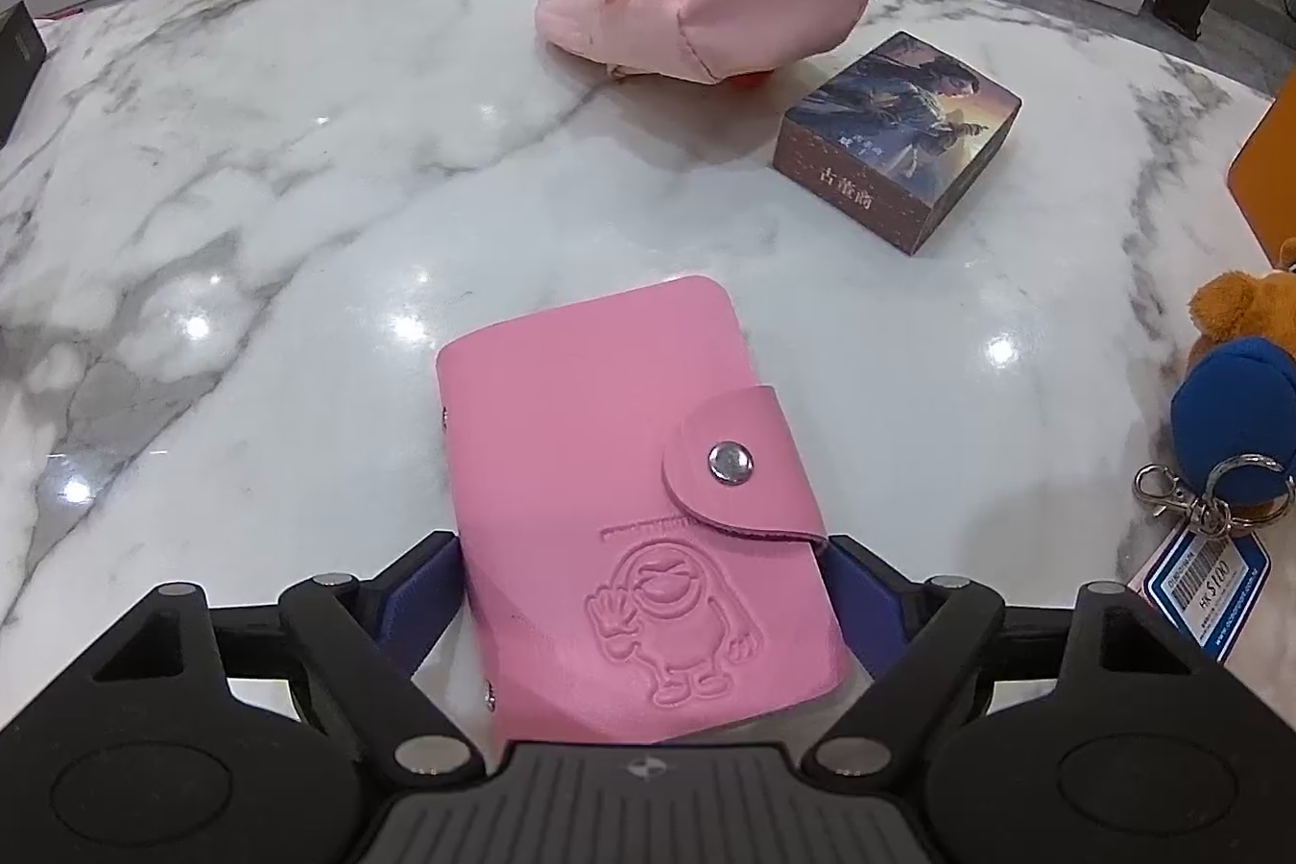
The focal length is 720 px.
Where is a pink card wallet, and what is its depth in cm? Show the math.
Location: (638, 516)
Endpoints: (462, 549), (807, 482)
Size in pixels = √((807 - 462)² + (549 - 482)²) = 351 px
Actual size ≈ 7.1 cm
Depth = focal length · actual size / size in pixels = 720 · 7.1 / 351 = 14.6 cm
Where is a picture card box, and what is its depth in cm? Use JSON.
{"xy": [889, 140], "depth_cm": 21.0}
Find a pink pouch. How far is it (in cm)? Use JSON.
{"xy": [681, 6], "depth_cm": 18.1}
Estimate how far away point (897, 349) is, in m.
0.199
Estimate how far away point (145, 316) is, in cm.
19.6
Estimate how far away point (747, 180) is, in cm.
23.1
